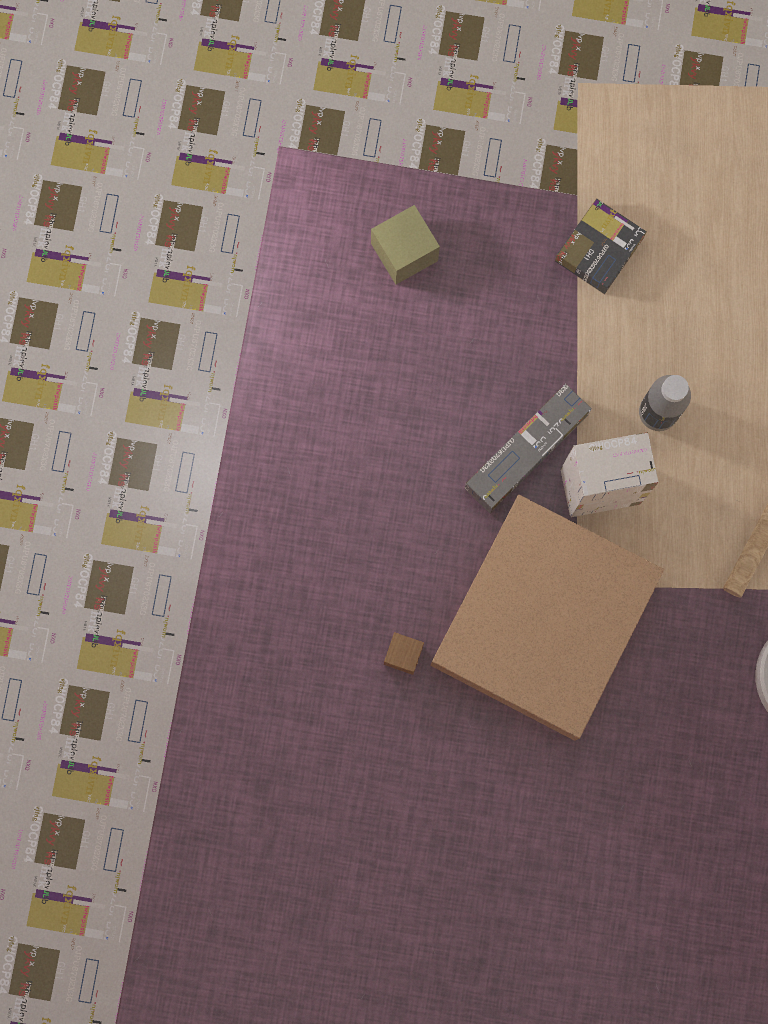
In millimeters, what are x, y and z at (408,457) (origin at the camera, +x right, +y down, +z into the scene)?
(30, -67, 2413)

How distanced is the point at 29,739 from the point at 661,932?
118.2cm

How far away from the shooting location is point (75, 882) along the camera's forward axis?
305.3cm

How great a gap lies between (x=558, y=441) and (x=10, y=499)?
44.31 inches

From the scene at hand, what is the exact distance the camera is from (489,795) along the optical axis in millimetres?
2347

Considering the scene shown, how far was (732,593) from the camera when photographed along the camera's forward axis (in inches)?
93.65

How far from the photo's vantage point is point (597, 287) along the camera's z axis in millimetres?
2440

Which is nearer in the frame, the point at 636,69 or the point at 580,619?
the point at 580,619

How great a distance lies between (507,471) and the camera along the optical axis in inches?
93.27

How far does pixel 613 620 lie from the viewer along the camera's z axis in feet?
7.623

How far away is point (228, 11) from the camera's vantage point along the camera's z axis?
10.787 ft

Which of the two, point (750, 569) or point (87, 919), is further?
point (87, 919)

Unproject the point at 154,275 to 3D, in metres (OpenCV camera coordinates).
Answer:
(-0.377, -0.389, 3.213)

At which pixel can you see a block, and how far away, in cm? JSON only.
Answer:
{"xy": [403, 653], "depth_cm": 233.5}

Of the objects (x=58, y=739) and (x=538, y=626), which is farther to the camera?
(x=58, y=739)

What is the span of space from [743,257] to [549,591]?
50.3 centimetres

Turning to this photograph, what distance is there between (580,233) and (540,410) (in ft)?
0.767

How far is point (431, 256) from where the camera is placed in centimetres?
241.5
